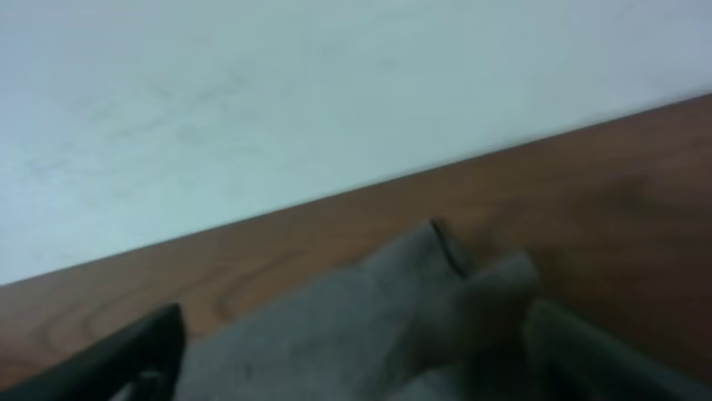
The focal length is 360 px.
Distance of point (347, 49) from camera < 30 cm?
yes
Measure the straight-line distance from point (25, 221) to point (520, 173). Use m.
0.556 m
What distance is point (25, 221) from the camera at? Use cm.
43.8 cm
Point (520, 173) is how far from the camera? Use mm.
274 mm
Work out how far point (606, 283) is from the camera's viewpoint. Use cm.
19.8 cm
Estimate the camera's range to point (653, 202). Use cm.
21.7 cm
